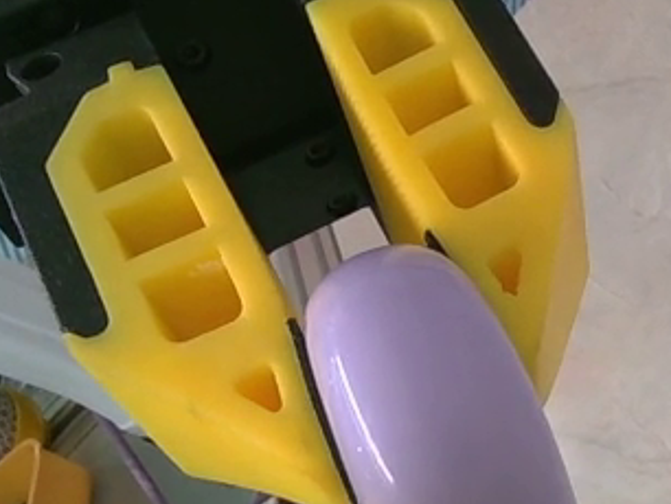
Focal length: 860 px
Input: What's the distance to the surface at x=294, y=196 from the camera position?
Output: about 17.1 cm
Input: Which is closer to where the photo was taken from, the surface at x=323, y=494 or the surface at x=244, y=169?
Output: the surface at x=323, y=494
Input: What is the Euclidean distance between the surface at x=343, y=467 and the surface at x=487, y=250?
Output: about 3.2 cm
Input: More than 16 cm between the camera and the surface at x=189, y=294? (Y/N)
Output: N
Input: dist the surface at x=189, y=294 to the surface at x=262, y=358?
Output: about 1.5 cm
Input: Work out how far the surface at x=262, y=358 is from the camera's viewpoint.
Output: about 10.6 cm
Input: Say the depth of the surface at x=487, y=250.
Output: about 10.7 cm
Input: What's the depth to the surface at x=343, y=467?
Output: about 10.0 cm
